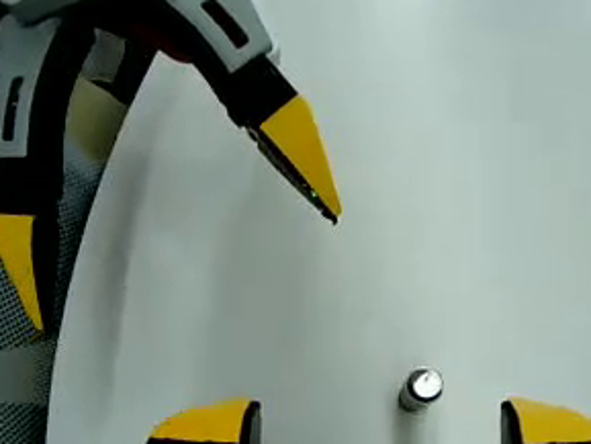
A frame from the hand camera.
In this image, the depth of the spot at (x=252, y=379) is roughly 218 millimeters.
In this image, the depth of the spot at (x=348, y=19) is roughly 355 millimeters.
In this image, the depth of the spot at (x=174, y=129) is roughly 315 millimeters.
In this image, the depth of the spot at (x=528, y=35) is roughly 319 millimeters.
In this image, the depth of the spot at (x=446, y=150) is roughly 269 millimeters.
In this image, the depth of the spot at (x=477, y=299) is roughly 218 millimeters.
